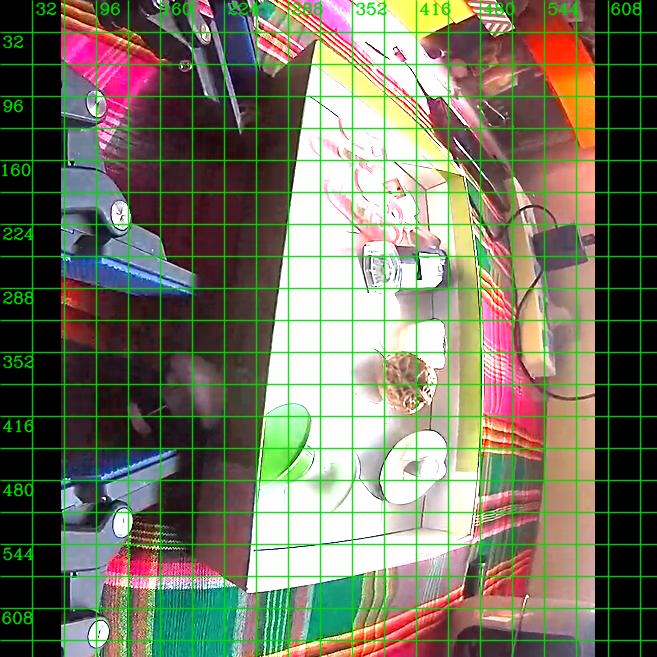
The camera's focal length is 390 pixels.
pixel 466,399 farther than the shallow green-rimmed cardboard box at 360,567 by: 8.8 cm.
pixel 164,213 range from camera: 13.0 cm.
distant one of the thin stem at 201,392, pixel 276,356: Pixel 276,356.
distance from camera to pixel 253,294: 12.3 cm.
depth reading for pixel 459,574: 24.0 cm.
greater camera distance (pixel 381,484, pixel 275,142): Pixel 381,484.
